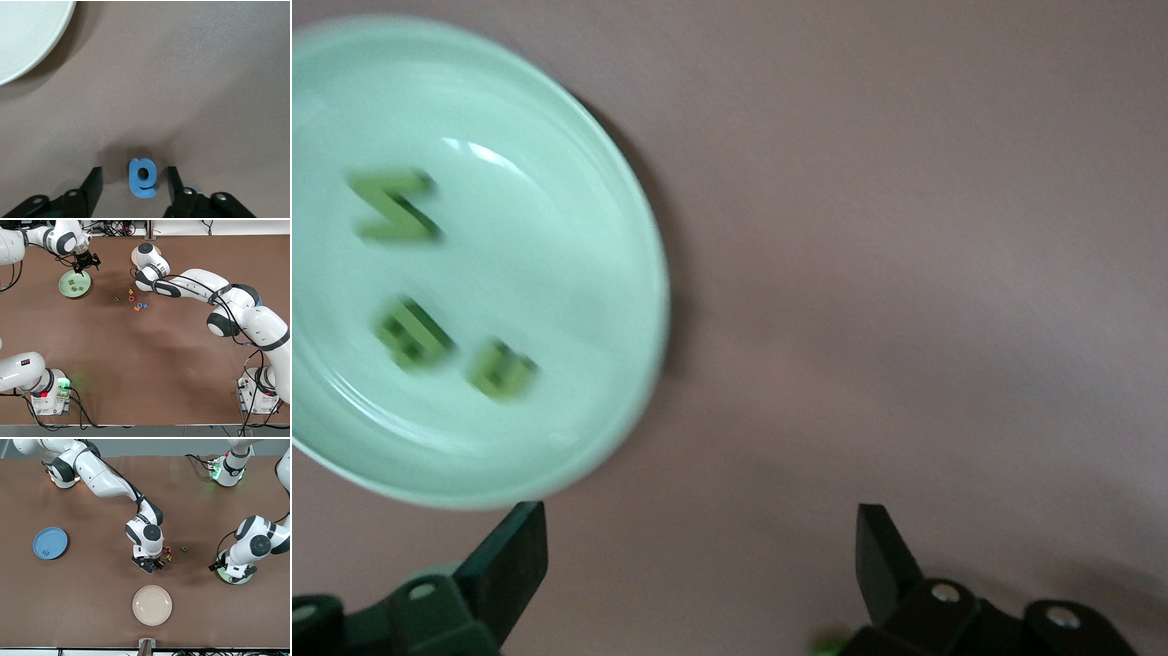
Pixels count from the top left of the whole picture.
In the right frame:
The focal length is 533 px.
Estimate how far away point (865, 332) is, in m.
0.245
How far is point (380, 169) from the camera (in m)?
0.227
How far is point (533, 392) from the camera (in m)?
0.248
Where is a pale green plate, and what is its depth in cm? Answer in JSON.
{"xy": [608, 232], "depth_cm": 22.7}
